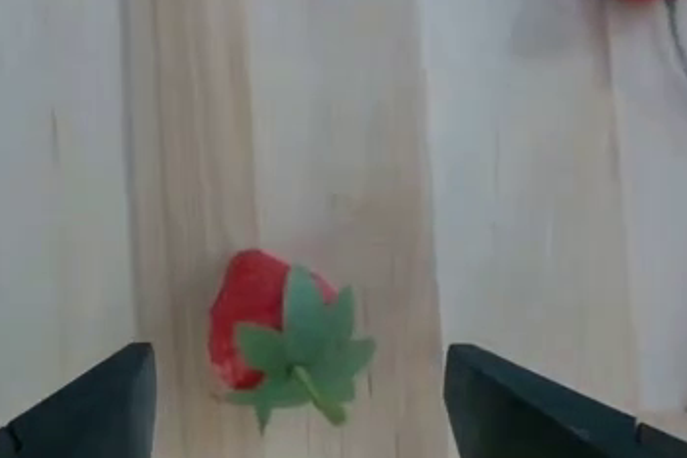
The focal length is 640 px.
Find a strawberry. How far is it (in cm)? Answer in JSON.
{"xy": [288, 359], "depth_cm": 13.1}
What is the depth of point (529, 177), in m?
0.15
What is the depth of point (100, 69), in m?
0.17
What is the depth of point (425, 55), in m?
0.16
